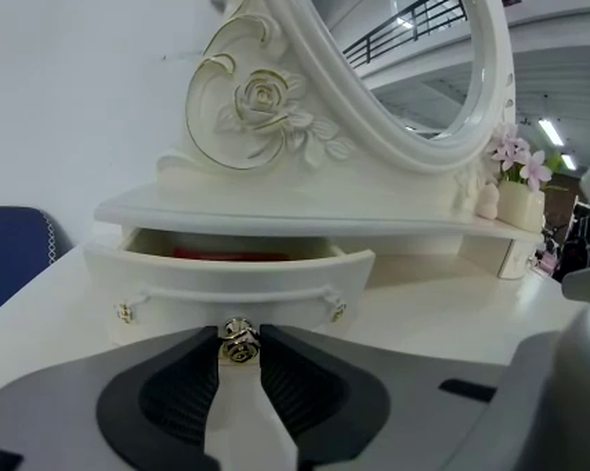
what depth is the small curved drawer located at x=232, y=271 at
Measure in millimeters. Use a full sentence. The camera sees the small curved drawer located at x=232, y=271 at a depth of 96 millimeters.
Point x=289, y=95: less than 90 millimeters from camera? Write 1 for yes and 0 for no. 0
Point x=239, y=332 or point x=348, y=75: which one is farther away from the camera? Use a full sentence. Out of point x=239, y=332 and point x=348, y=75, the one further from the camera is point x=348, y=75.
